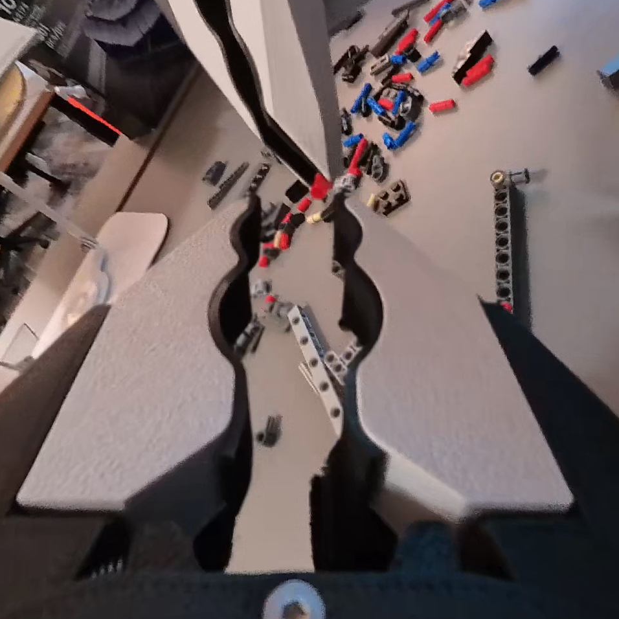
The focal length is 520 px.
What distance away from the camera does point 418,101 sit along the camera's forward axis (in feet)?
1.005

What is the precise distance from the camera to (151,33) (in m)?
0.600

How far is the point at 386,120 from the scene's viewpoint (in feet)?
1.029

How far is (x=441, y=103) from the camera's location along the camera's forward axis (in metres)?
0.287

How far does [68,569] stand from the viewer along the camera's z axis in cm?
5.9

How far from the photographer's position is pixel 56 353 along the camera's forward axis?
8.4cm

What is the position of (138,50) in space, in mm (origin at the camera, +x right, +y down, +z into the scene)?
(-208, -318, 595)

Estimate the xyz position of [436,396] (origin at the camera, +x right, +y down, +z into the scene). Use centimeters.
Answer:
(1.8, 1.2, 7.8)

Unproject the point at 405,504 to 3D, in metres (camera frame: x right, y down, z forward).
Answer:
(0.012, 0.025, 0.072)

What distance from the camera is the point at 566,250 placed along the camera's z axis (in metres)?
0.211

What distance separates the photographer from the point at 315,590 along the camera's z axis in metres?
0.055

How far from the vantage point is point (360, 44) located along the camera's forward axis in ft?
1.259
